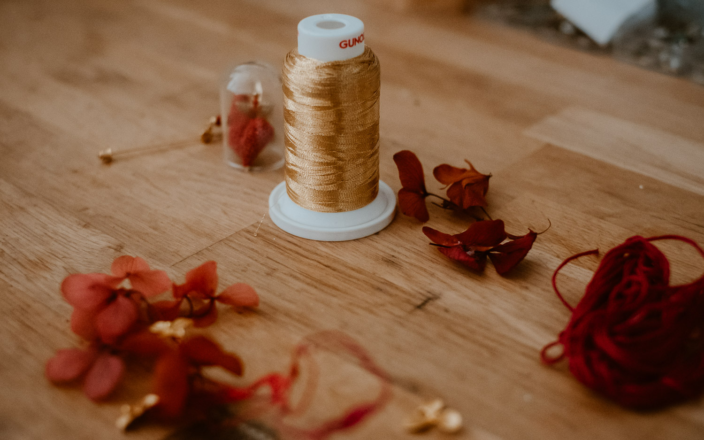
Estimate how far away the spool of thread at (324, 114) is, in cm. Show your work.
Opposite edges: (333, 14), (333, 241)
Real size ≈ 8.1 cm
Apparent size = 241 - 14 = 227 px
Focal length ≈ 1320 px
Distance from the camera = focal length · real size / apparent size = 1320 · 8.1 / 227 = 47.1 cm
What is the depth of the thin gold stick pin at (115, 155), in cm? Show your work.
Opposite edges: (100, 160), (221, 124)
Real size ≈ 5.2 cm
Apparent size = √((221 - 100)² + (160 - 124)²) = 126 px
Distance from the camera = focal length · real size / apparent size = 1320 · 5.2 / 126 = 54.5 cm
